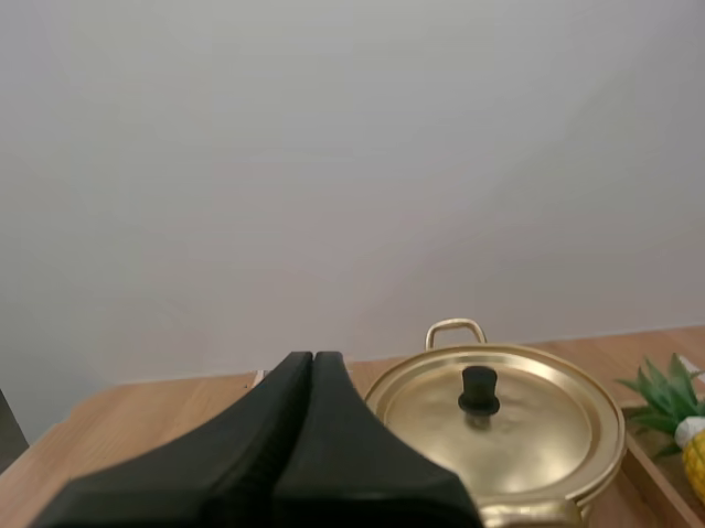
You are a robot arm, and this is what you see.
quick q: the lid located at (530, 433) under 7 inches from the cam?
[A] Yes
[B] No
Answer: B
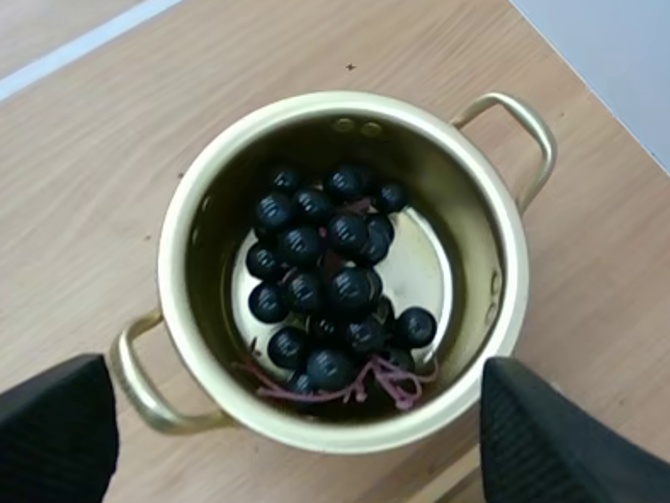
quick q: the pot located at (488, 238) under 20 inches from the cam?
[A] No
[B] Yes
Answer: B
